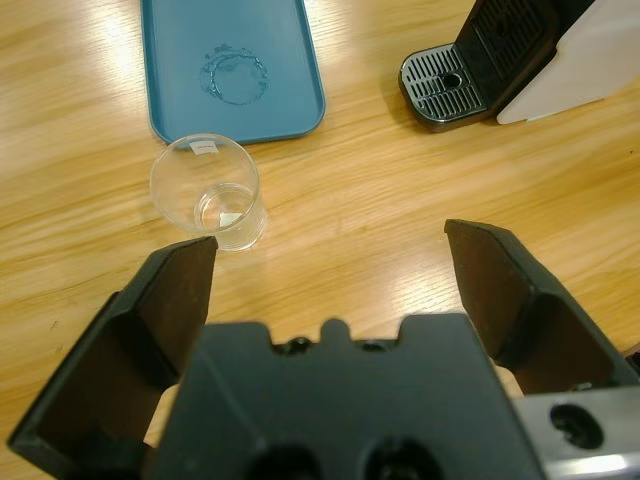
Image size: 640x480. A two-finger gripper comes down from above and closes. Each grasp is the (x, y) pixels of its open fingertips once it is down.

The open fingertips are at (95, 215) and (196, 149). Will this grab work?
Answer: No

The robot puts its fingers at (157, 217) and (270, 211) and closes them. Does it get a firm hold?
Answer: Yes

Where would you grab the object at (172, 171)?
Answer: [[163, 227], [263, 166]]

